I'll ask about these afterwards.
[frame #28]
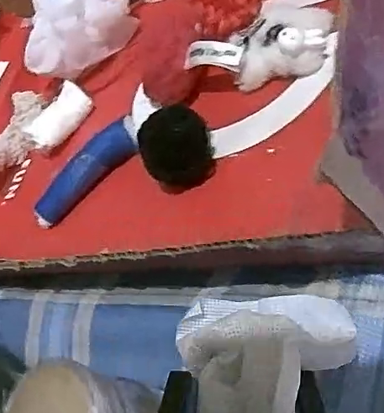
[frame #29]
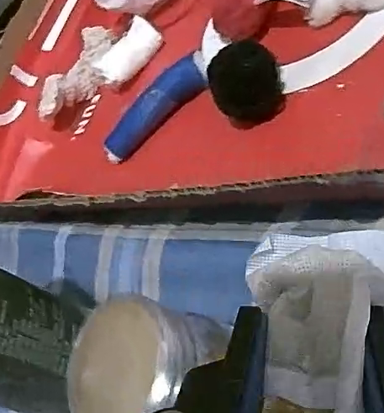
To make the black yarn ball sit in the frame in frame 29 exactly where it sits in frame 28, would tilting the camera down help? no
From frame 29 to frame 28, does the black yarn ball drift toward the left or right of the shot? left
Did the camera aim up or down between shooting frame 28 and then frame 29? down
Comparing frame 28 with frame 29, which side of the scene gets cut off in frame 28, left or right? left
